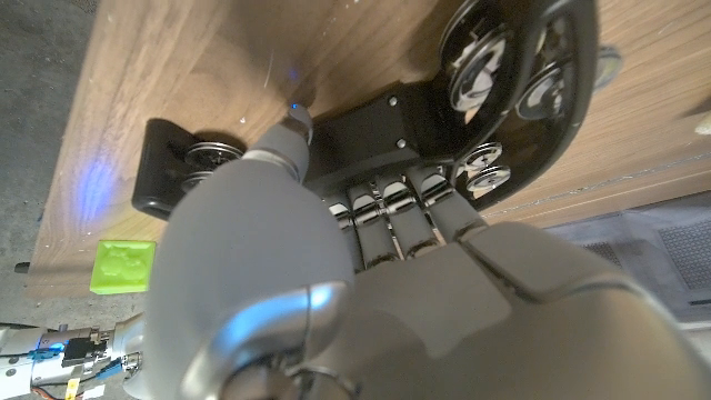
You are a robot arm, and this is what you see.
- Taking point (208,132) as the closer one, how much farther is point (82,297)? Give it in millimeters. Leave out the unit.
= 521
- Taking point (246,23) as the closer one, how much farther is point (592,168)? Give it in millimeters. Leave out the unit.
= 181
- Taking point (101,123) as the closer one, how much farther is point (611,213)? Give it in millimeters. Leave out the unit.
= 387
